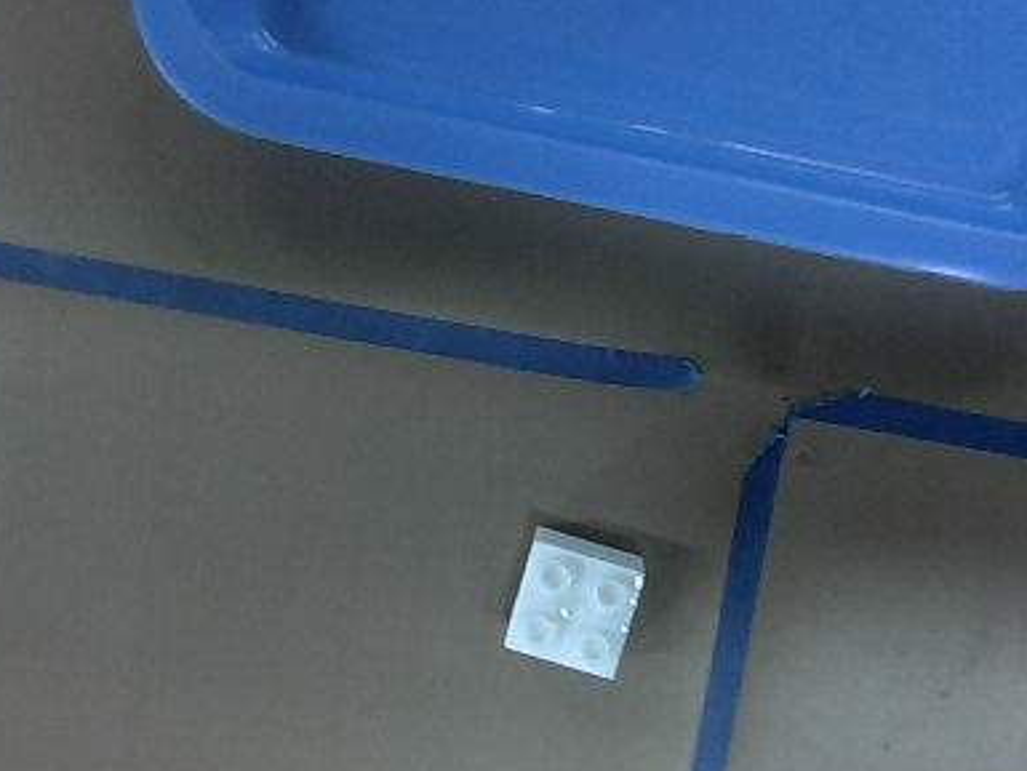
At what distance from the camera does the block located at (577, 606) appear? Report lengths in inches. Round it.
13 in.
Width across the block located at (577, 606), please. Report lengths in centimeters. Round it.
3 cm.
